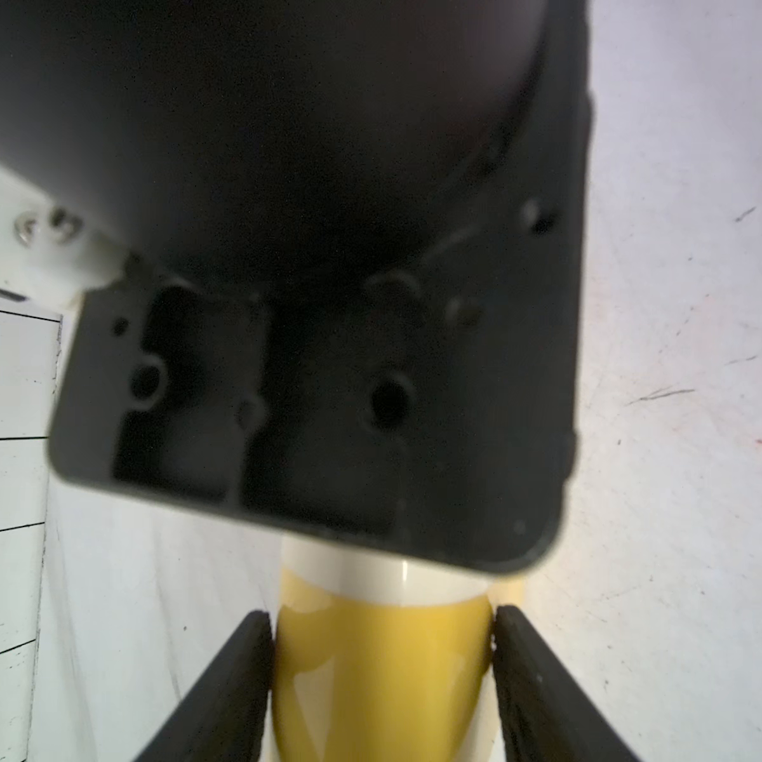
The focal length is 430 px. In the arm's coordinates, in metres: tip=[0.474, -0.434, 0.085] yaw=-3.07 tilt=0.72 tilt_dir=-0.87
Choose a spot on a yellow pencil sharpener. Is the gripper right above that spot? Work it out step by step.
Yellow pencil sharpener: at (382, 665)
Where the gripper would land: (358, 622)
Gap right in the image ~ 0.014 m
Gap up in the image ~ 0.002 m
Image right, in the arm's axes = (cos(yaw), sin(yaw)) = (cos(-3.07), sin(-3.07)) = (-0.997, -0.072)
Image up, in the arm's axes = (-sin(yaw), cos(yaw)) = (0.072, -0.997)
Move = gap right * image right + gap up * image up = 0.014 * (-0.997, -0.072) + 0.002 * (0.072, -0.997) = (-0.014, -0.003) m
Goal = tip + move = (0.474, -0.434) + (-0.014, -0.003) = (0.460, -0.437) m
Length of the move = sqrt((-0.014)**2 + (-0.003)**2) = 0.014 m
Lined up (within 0.02 m)? 0.014 < 0.02, so yes
